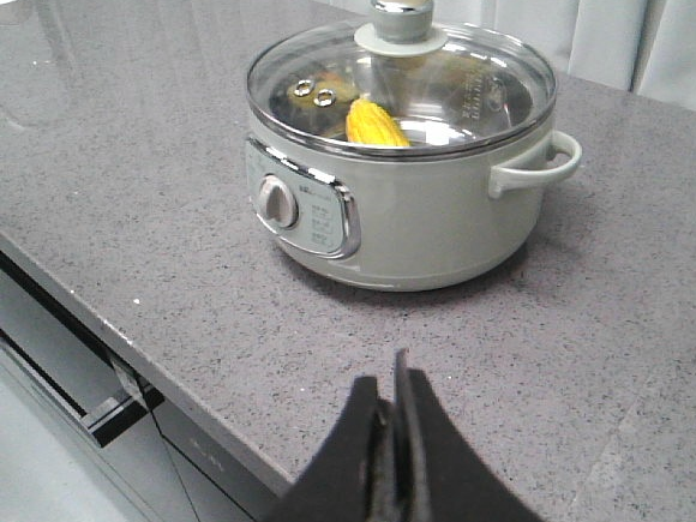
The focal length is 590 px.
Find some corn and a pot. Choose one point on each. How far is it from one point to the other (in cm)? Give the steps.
Corn: pixel (375, 126), depth ≈ 49.3 cm
Pot: pixel (420, 213), depth ≈ 39.7 cm
Difference in the image plane ≈ 8.5 cm
Depth difference = 49.3 − 39.7 = 9.6 cm
Straight-line distance = √(difference in the image plane² + depth difference²) = √(8.5² + 9.6²) = 12.8 cm
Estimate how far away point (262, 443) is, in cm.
37.3
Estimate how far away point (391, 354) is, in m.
0.426
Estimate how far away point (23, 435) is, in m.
1.283
